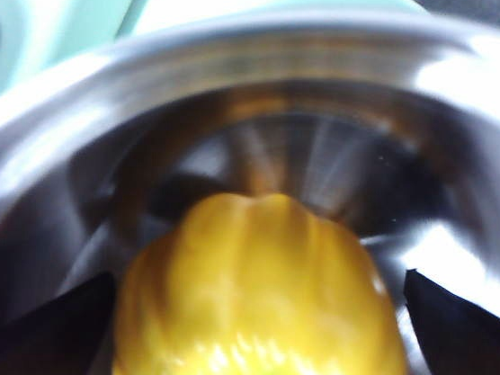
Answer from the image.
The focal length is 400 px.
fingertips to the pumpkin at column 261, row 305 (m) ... 0.029
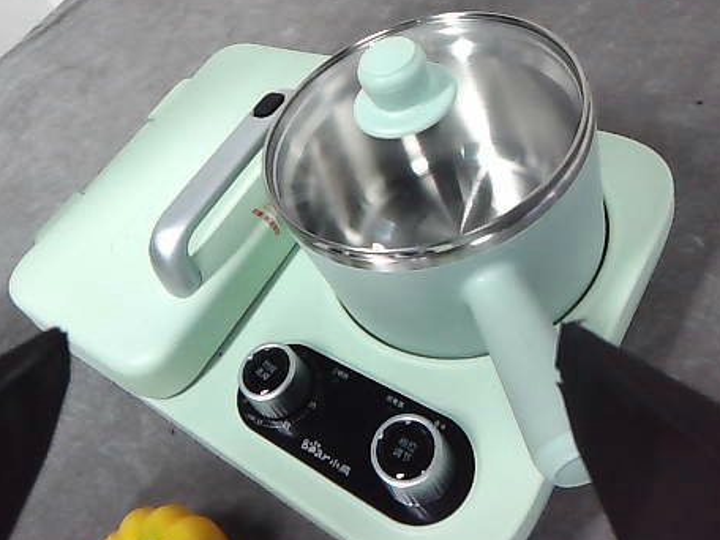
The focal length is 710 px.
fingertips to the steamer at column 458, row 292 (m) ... 0.195
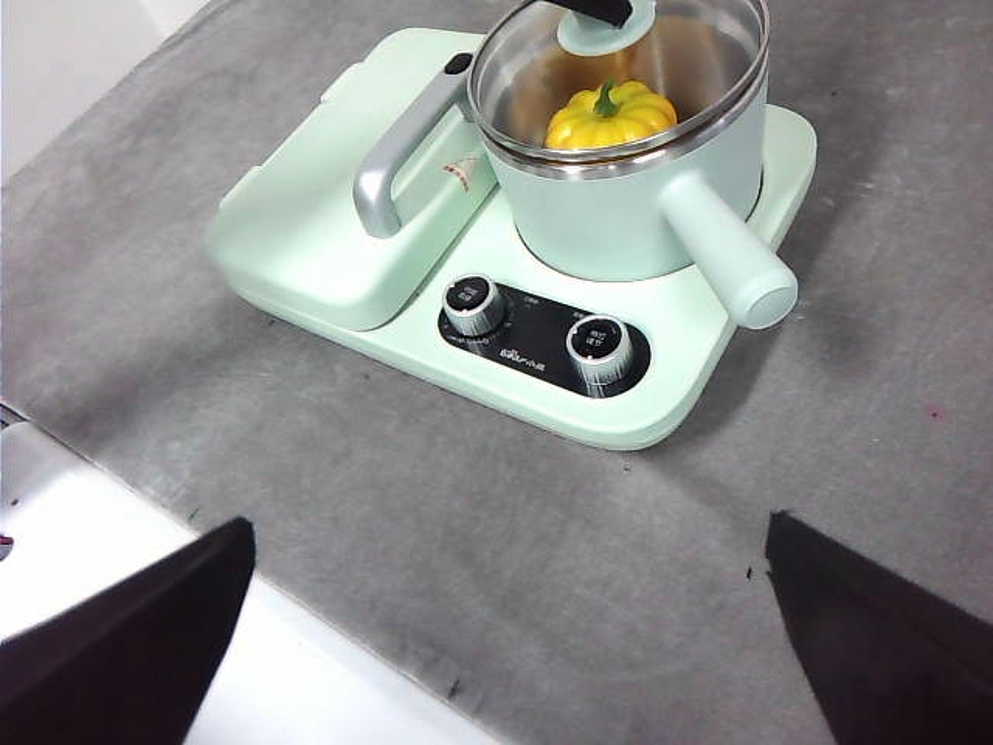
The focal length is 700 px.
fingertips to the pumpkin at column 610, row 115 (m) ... 0.347
